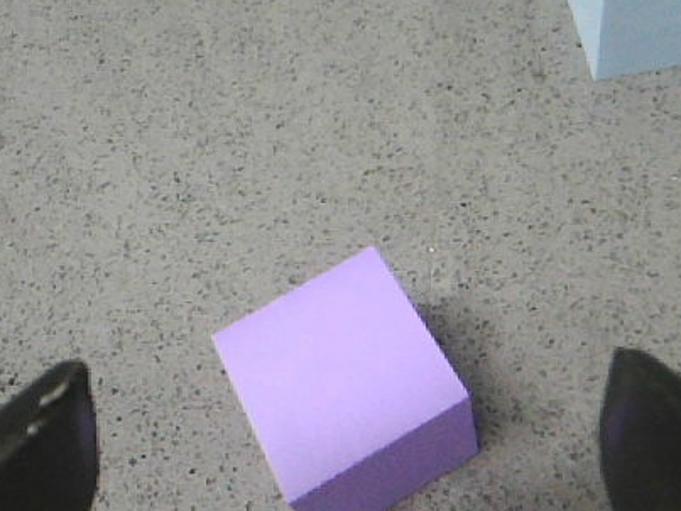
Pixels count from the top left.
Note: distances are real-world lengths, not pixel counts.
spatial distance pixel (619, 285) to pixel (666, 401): 0.23 m
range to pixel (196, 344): 0.34 m
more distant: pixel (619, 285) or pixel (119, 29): Pixel (119, 29)
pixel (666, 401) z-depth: 0.10 m
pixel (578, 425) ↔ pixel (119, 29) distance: 0.30 m
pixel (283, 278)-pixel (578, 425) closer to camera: Pixel (578, 425)
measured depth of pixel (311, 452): 0.25 m
